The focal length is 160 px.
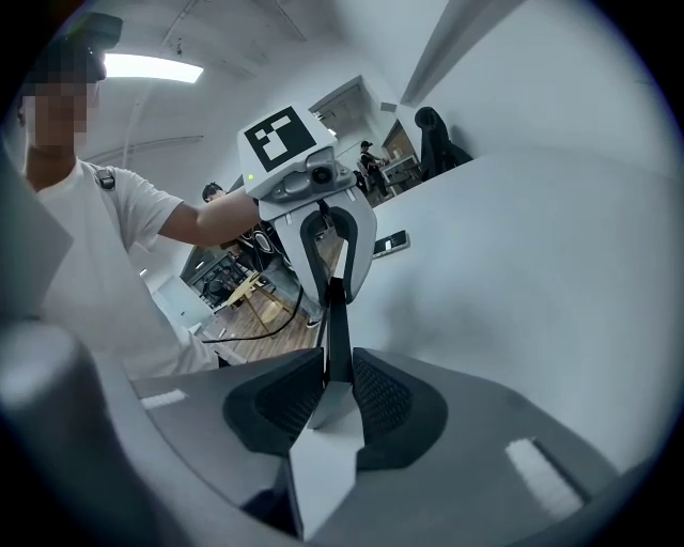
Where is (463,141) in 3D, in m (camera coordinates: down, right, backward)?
(-1.167, 1.117, -1.013)

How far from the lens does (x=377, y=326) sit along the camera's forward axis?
0.786ft

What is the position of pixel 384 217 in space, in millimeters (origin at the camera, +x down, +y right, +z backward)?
(-207, 173, -608)

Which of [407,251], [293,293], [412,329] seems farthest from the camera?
[293,293]

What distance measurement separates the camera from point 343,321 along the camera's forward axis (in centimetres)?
12.8

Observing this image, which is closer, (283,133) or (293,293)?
(283,133)

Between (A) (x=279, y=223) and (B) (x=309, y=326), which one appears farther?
(B) (x=309, y=326)

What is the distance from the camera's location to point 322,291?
0.151 meters

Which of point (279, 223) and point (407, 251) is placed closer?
point (279, 223)

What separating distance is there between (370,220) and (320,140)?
0.089 m

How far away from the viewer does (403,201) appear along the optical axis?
2.060 feet

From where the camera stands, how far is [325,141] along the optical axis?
12.3cm

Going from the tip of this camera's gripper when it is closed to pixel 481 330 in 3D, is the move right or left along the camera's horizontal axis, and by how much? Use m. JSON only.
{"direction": "right", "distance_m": 0.167}

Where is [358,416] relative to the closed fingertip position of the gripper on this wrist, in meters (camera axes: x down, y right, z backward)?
(0.120, 0.028, -0.044)

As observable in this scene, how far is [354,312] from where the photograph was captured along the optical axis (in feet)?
0.975

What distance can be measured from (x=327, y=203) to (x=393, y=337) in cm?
19.1

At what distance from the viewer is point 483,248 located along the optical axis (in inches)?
8.56

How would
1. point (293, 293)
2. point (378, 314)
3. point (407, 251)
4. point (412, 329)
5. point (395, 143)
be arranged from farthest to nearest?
point (395, 143) > point (293, 293) > point (407, 251) > point (378, 314) > point (412, 329)

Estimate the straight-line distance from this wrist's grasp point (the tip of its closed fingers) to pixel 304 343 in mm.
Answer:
1620

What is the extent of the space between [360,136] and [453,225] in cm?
705.2

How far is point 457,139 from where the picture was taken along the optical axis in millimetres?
1065

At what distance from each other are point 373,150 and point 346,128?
1332 millimetres

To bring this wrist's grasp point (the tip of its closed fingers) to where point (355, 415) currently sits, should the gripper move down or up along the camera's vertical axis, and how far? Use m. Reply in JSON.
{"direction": "down", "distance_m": 0.121}

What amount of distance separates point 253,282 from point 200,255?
12.645 ft

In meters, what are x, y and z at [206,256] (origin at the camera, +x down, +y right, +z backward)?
(-0.364, -3.799, -3.806)

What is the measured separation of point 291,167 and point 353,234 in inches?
3.41

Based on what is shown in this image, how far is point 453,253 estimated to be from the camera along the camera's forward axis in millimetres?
253
